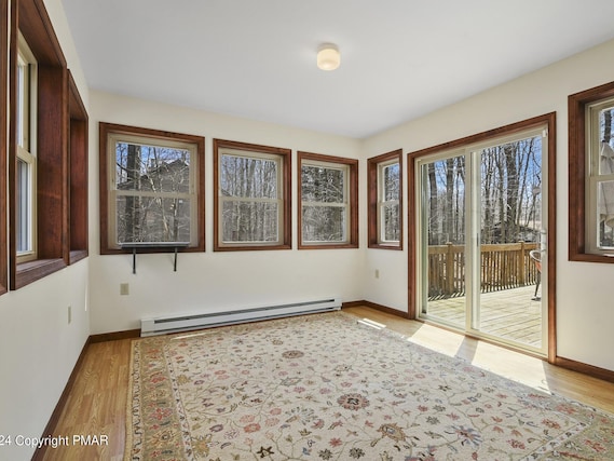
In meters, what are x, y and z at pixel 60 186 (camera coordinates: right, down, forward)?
(-1.57, -0.28, 2.17)

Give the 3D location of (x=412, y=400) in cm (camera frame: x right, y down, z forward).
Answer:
(67, 107, 208)

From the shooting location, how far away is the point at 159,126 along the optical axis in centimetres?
358

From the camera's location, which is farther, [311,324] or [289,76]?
[311,324]

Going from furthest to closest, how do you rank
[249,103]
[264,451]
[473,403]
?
[249,103] → [473,403] → [264,451]

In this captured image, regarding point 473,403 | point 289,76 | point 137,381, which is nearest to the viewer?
point 473,403

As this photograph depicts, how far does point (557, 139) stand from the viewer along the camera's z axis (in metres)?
2.64

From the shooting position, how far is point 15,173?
1.33m

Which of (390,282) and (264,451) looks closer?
(264,451)

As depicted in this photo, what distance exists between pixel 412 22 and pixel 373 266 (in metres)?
3.15

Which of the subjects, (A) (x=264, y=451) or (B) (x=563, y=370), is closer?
(A) (x=264, y=451)

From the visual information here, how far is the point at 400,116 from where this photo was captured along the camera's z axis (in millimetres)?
3902

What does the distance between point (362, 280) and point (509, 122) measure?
2754 millimetres

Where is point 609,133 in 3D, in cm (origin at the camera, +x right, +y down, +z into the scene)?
(230, -74, 246)

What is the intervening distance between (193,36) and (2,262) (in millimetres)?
1898

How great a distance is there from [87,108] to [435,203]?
3744 mm

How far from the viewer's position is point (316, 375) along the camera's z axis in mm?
2458

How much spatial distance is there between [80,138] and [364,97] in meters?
2.72

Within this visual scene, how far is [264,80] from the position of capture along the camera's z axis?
3.02 metres

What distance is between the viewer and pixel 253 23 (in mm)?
2206

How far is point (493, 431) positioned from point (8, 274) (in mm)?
2344

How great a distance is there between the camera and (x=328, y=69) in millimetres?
2640

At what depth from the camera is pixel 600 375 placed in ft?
7.74
